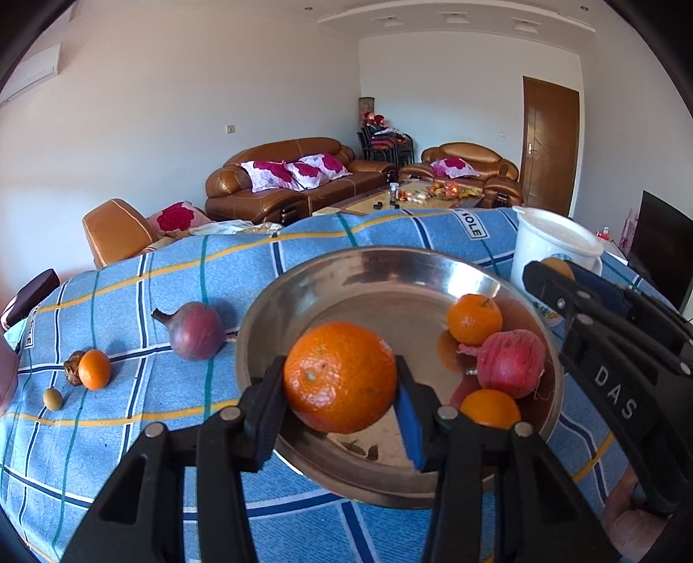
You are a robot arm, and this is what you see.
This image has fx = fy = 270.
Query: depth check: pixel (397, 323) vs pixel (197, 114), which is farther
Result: pixel (197, 114)
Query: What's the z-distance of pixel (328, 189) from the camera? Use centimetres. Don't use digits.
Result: two hundred thirty-three centimetres
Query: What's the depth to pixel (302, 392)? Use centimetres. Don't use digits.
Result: nine centimetres
